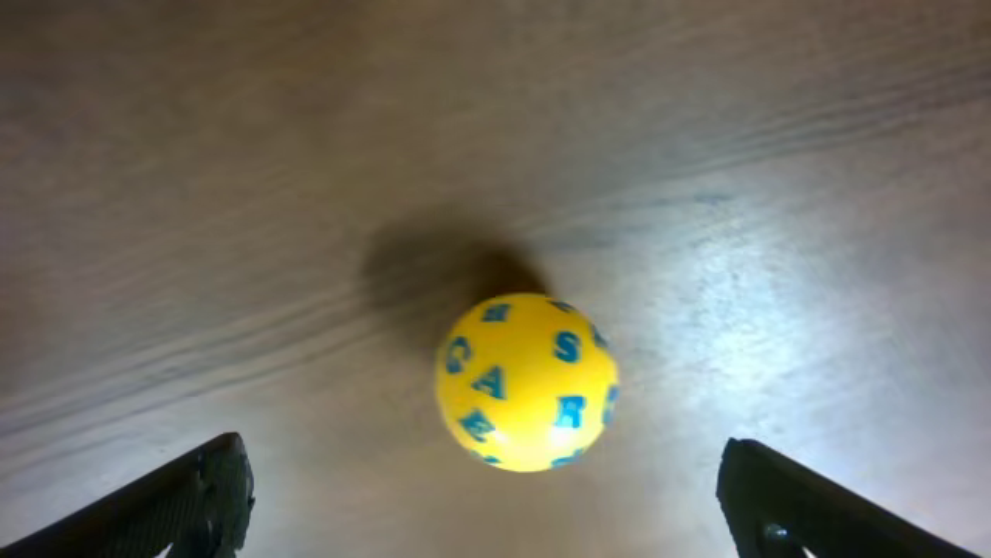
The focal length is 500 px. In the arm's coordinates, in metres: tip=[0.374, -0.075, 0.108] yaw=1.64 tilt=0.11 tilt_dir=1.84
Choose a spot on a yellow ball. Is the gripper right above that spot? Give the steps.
Yellow ball: at (528, 385)
Spot straight below the gripper: (462, 249)
Gap right in the image ≈ 0.018 m
Gap up in the image ≈ -0.025 m
Image right, in the arm's axes = (cos(yaw), sin(yaw)) = (cos(1.64), sin(1.64)) = (-0.069, 0.998)
Image up, in the arm's axes = (-sin(yaw), cos(yaw)) = (-0.998, -0.069)
Move = gap right * image right + gap up * image up = 0.018 * (-0.069, 0.998) + (-0.025) * (-0.998, -0.069) = (0.024, 0.020) m
Target = tip + move = (0.374, -0.075) + (0.024, 0.020) = (0.398, -0.055) m
Length of the move = sqrt(0.024^2 + 0.020^2) = 0.031 m
Lined up (within 0.02 m)? 0.031 >= 0.02, so no
